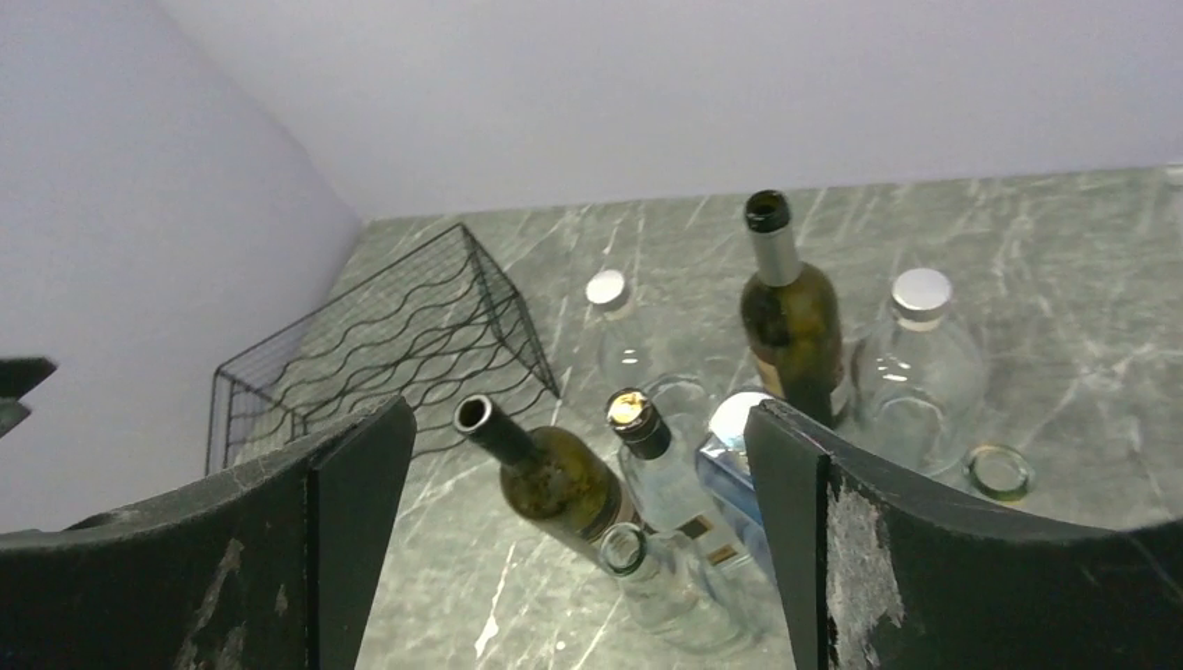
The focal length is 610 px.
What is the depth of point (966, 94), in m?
0.604
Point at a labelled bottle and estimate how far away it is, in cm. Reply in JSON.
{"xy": [918, 363], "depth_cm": 42.3}
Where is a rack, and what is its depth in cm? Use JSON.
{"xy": [424, 335], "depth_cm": 87.2}
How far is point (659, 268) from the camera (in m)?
0.777
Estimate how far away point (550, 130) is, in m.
0.803
